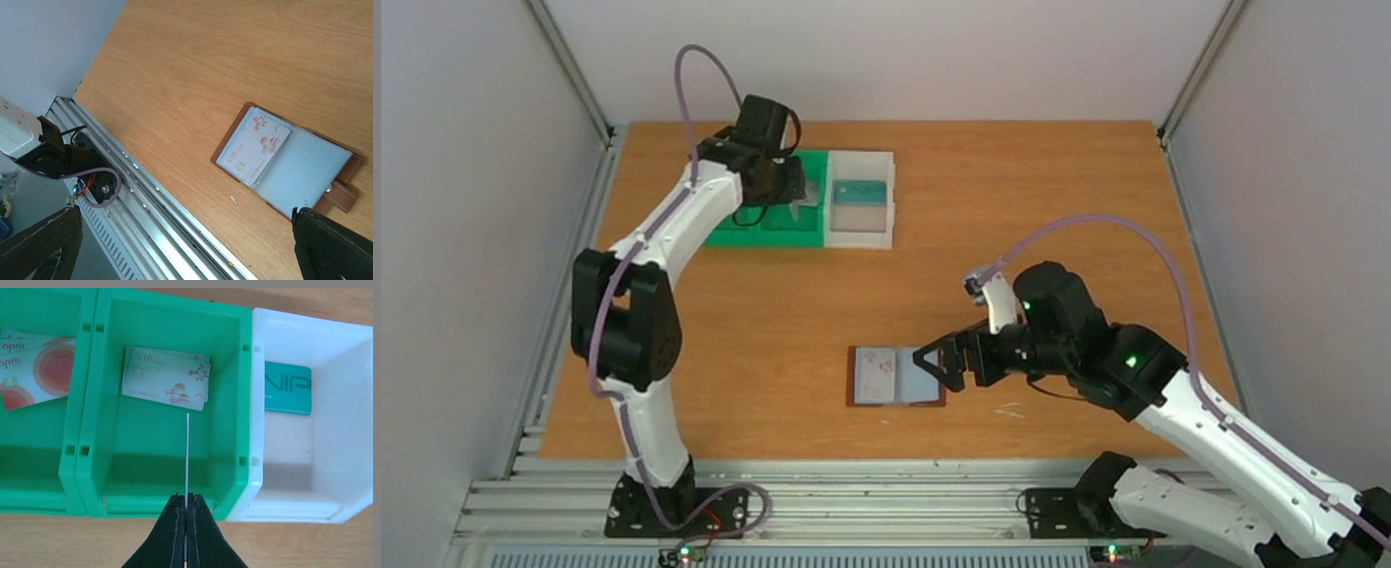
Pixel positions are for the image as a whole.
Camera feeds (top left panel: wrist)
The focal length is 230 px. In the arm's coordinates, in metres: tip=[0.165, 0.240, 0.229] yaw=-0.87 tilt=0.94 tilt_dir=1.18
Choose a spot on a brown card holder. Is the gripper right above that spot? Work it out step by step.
Brown card holder: at (344, 169)
Spot straight below the gripper: (287, 221)
Offset right in the image ≈ 0.067 m
Offset up in the image ≈ 0.052 m
Image right, in the arm's axes = (cos(yaw), sin(yaw)) = (cos(-0.87), sin(-0.87)) = (0.645, -0.764)
Image up, in the arm's axes = (-sin(yaw), cos(yaw)) = (0.764, 0.645)
Move = offset right × image right + offset up × image up = 0.067 × (0.645, -0.764) + 0.052 × (0.764, 0.645) = (0.083, -0.018) m
New position = tip + move = (0.165, 0.240) + (0.083, -0.018) = (0.248, 0.222) m
Length of the move = √(0.083² + (-0.018)²) = 0.085 m
Lined up (within 0.02 m)? 0.085 ≥ 0.02, so no
